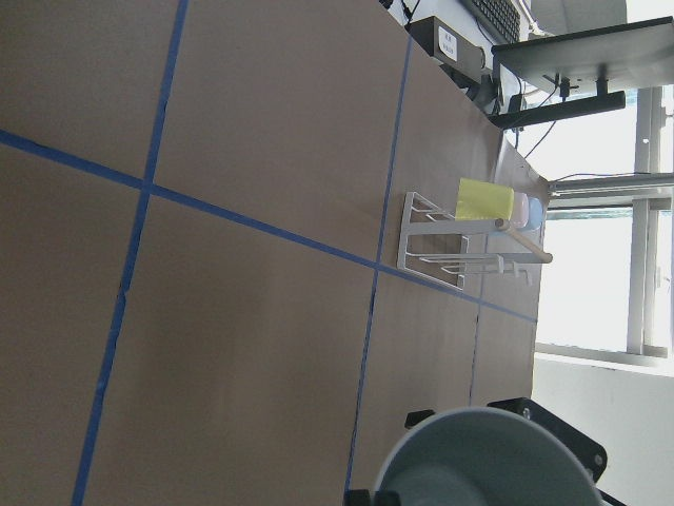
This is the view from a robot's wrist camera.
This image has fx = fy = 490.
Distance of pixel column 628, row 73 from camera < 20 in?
No
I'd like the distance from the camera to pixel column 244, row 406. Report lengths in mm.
563 mm
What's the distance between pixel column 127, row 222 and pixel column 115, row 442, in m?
0.200 m
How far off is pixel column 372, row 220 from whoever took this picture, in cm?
75.0 cm
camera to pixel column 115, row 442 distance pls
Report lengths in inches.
17.5 in
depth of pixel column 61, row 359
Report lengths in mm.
410 mm
